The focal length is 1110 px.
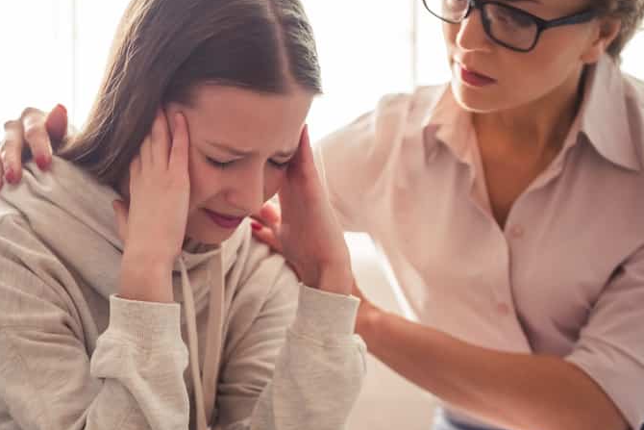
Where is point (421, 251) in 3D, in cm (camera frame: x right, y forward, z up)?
(15, 167, -6)

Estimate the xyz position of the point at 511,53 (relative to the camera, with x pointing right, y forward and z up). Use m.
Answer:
(0.26, 1.52, 0.22)

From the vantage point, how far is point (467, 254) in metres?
1.66

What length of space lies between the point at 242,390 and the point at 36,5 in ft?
4.41

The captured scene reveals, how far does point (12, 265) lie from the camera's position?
120 centimetres

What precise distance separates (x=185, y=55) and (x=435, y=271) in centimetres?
63

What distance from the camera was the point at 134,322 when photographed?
115cm

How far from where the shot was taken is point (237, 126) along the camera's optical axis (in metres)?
1.19

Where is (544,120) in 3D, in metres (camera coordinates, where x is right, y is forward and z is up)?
(0.34, 1.70, 0.14)

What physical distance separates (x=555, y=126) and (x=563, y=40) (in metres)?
0.22

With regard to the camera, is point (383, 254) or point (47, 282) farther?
point (383, 254)

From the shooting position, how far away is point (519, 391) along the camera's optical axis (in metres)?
1.56

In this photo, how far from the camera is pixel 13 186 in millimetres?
1298

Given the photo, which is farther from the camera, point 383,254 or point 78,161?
point 383,254

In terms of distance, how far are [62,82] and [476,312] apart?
3.88 ft

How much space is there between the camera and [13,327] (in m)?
1.16

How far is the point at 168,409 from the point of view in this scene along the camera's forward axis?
1155mm

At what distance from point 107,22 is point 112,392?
57.4 inches

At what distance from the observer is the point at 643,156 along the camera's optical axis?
164cm

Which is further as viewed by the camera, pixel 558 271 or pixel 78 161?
pixel 558 271

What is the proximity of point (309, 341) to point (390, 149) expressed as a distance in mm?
540
